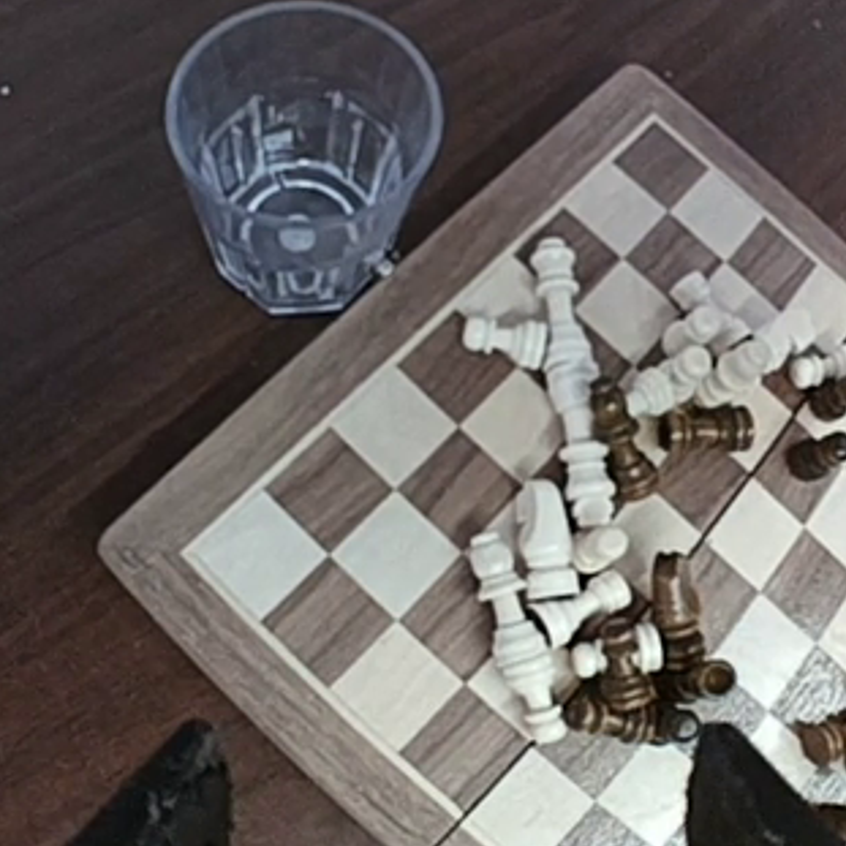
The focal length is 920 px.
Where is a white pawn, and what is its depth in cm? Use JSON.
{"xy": [520, 338], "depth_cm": 30.7}
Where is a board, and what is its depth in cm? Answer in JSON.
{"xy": [297, 553], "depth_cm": 27.9}
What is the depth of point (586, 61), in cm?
40.8
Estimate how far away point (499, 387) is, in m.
0.312
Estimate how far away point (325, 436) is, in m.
0.296
